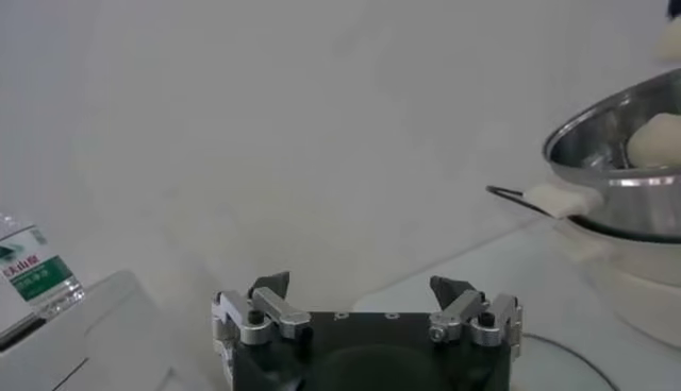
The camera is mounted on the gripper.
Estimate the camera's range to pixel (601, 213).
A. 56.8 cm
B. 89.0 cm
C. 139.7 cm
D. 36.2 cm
D
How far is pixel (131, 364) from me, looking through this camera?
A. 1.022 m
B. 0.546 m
B
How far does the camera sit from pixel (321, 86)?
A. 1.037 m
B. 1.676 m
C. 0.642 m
C
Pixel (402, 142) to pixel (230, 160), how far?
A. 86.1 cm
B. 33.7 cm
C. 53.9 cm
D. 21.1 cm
B
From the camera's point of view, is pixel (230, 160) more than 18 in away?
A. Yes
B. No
A
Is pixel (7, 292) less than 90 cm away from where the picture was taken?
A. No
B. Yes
B
